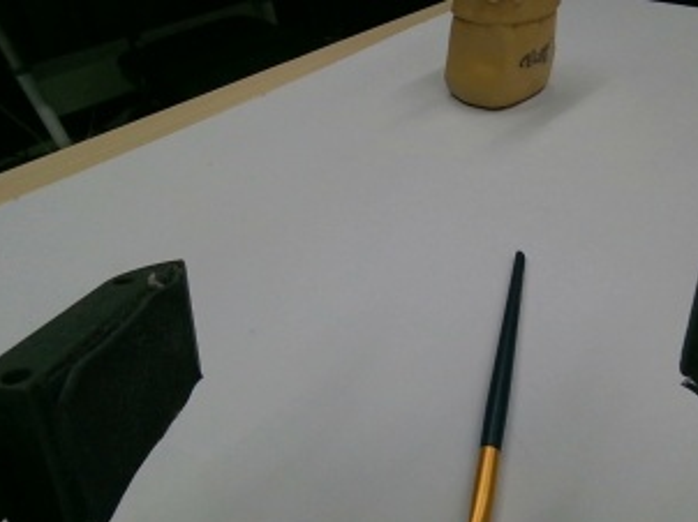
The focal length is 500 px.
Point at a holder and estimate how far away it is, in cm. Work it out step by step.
Position in the image: (502, 54)
Endpoints: (449, 48), (553, 58)
Apparent size = sqrt((553 - 449)^2 + (58 - 48)^2) = 104 px
Physical size: about 7.6 cm
Distance = focal length * physical size / apparent size = 500 * 7.6 / 104 = 36.5 cm
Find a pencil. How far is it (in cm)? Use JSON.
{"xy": [500, 382], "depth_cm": 19.2}
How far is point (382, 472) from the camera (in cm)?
17.3
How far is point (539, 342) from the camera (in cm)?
21.0
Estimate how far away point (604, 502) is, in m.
0.160
